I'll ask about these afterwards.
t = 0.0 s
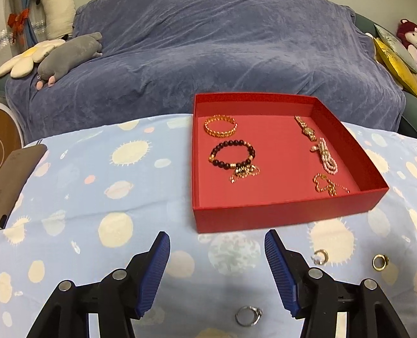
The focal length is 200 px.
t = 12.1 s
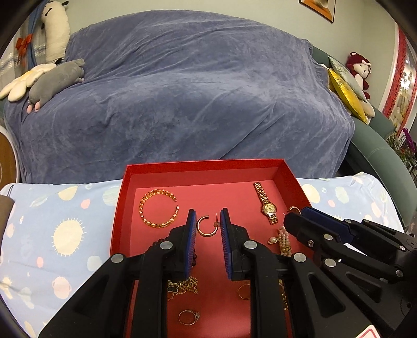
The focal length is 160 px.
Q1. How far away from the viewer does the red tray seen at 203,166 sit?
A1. That's 22.7 cm.

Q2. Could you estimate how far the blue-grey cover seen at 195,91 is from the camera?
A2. I'd say 56.9 cm.

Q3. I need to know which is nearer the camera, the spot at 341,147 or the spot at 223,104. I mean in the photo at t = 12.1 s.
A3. The spot at 223,104, I think.

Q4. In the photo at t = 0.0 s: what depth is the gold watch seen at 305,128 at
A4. It's roughly 32.7 cm from the lens.

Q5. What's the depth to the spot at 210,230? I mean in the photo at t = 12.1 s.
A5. The camera is 20.2 cm from the spot at 210,230.

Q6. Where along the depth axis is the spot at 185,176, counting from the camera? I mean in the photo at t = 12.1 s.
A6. It's about 23.4 cm away.

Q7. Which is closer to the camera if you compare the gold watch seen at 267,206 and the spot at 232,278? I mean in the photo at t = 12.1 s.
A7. Looks like the spot at 232,278.

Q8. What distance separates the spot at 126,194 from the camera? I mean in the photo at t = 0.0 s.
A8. About 24.1 cm from the camera.

